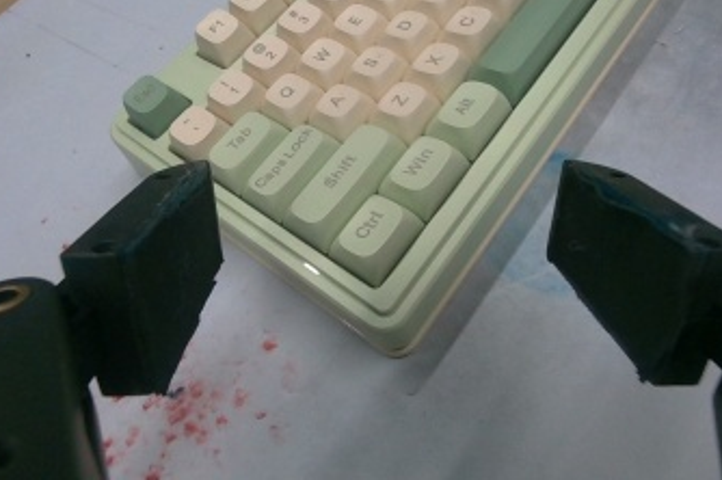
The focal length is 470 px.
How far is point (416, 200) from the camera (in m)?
0.130
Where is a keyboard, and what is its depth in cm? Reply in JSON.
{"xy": [375, 94], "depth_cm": 15.3}
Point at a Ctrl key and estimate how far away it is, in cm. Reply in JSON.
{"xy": [375, 238], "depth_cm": 12.5}
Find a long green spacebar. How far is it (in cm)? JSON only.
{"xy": [524, 46], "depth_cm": 14.5}
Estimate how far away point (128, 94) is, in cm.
16.9
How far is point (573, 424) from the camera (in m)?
0.117
